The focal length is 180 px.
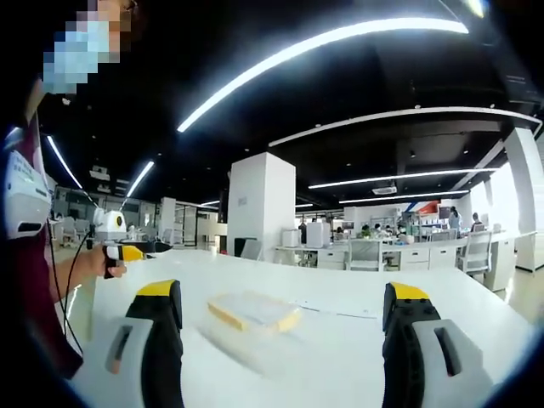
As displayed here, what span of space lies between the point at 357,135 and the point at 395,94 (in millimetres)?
1265

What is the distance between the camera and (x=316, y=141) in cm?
341.9

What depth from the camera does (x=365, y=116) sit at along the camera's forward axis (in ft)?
8.010

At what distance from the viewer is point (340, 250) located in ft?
7.820

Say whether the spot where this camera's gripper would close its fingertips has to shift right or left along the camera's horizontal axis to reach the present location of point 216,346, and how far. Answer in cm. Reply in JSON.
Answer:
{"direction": "left", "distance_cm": 14.3}

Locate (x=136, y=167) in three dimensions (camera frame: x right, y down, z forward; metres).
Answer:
(-4.234, -1.184, 3.805)

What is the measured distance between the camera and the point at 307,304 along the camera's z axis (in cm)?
50.8

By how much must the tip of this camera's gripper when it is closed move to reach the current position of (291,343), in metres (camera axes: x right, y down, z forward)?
(0.008, 0.226, 0.164)

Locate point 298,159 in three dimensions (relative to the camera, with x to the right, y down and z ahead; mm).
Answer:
(390, -1168, 4203)

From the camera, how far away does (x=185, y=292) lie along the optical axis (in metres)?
0.534

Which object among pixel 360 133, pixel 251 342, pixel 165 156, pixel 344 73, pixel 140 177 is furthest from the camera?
pixel 140 177

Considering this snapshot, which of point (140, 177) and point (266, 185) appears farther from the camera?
point (140, 177)

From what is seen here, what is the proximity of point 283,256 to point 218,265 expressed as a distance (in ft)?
8.122

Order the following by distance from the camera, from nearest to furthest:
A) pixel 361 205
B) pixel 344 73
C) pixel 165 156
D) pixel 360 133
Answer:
pixel 344 73 < pixel 360 133 < pixel 165 156 < pixel 361 205

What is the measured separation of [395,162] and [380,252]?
3174 mm

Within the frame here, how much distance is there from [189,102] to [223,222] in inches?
102.62

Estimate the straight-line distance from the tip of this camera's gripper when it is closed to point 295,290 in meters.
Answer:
0.620

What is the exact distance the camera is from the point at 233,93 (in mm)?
1795

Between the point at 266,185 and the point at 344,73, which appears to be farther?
the point at 266,185

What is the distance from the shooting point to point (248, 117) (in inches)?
106.06

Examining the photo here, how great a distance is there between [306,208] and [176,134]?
4619 millimetres

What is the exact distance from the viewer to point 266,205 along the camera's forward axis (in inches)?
129.51

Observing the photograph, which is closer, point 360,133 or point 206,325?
point 206,325

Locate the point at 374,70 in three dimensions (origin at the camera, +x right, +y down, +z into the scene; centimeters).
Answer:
(117.3, -176.3, 155.2)

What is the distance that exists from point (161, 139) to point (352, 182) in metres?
5.249

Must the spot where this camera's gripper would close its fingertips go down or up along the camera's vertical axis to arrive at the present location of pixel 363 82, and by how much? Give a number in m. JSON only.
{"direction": "up", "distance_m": 1.761}

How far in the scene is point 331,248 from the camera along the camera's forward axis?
2554 millimetres
